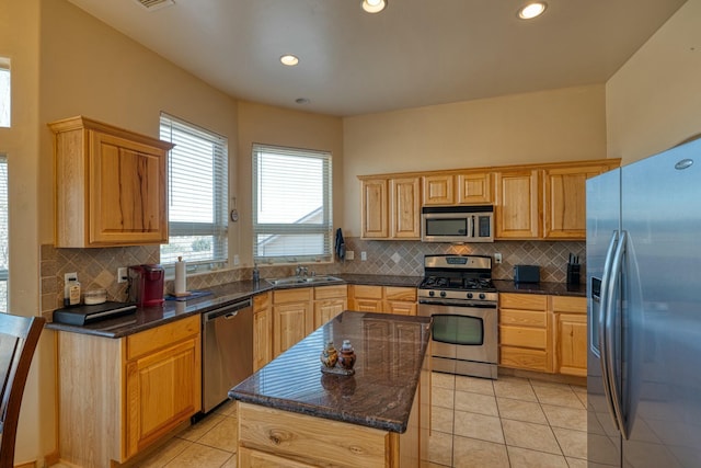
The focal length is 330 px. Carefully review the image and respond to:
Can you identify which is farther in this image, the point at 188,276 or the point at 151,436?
the point at 188,276

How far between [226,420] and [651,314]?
2.82 meters

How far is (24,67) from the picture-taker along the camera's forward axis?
2.06 meters

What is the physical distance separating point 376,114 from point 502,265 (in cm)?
250

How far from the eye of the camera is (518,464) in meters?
2.13

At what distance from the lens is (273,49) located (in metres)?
2.80

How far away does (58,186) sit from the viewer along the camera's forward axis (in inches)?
84.4

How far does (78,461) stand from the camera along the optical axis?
6.75 ft

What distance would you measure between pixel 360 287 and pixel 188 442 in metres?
2.14

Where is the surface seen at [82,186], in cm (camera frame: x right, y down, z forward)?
(-169, -30, 207)

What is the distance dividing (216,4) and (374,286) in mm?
2906

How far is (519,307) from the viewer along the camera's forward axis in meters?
3.27

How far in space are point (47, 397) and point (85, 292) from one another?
2.19ft

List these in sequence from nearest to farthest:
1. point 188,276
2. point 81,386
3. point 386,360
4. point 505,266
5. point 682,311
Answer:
point 682,311
point 386,360
point 81,386
point 188,276
point 505,266

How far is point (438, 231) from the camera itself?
12.3 feet

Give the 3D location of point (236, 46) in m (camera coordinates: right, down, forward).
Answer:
(-0.96, -1.57, 2.75)

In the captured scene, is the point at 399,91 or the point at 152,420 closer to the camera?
the point at 152,420

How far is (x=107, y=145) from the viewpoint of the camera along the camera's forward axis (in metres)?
2.18

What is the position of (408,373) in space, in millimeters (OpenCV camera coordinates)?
(228, 552, 1306)

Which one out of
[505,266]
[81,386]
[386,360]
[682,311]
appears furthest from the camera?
[505,266]

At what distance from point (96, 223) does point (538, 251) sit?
4097 mm

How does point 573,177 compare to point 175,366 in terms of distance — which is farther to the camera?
point 573,177

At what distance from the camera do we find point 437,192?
3.80 metres
